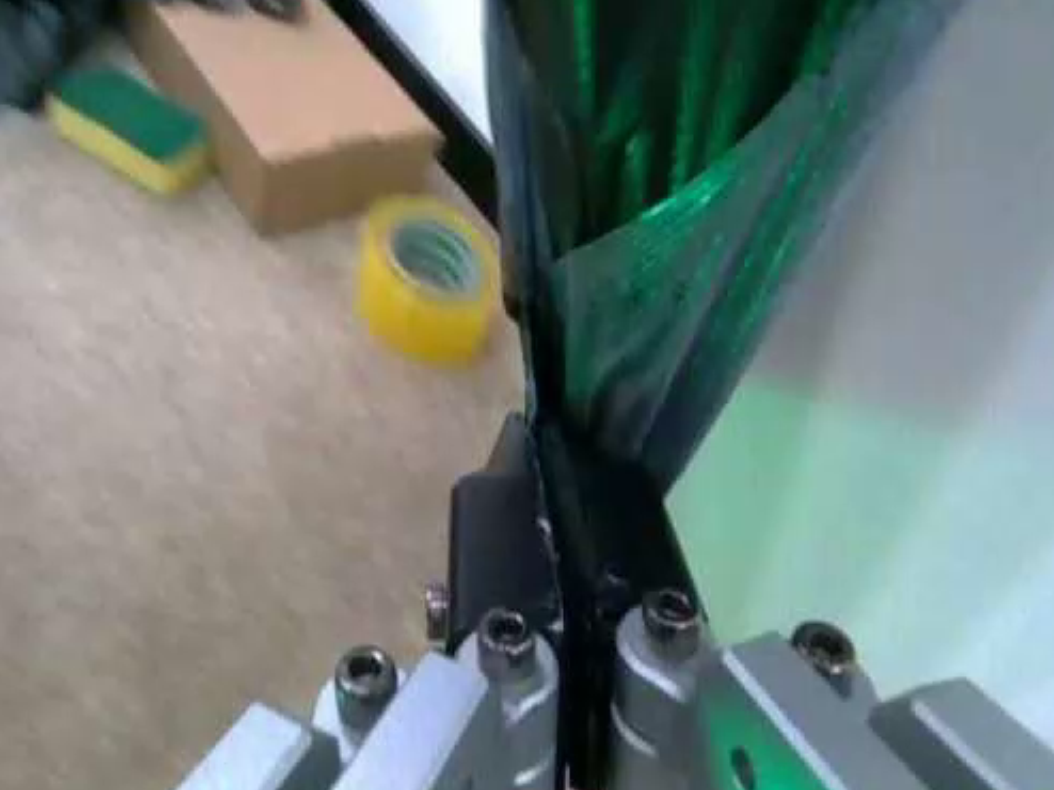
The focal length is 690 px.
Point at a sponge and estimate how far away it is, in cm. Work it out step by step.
Location: (131, 120)
Edge pixels: (108, 165), (157, 91)
Apparent size = √((157 − 108)² + (165 − 91)²) = 89 px
True size ≈ 7.1 cm
Depth = focal length × true size ÷ apparent size = 690 × 7.1 ÷ 89 = 55.0 cm
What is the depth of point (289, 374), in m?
0.512
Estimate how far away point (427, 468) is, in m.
0.512
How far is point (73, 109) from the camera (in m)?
0.552
